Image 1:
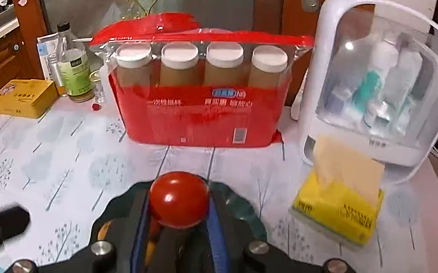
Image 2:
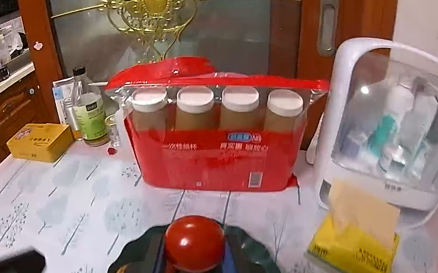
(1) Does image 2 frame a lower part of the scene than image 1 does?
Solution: no
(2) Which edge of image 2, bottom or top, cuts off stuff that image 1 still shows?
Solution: bottom
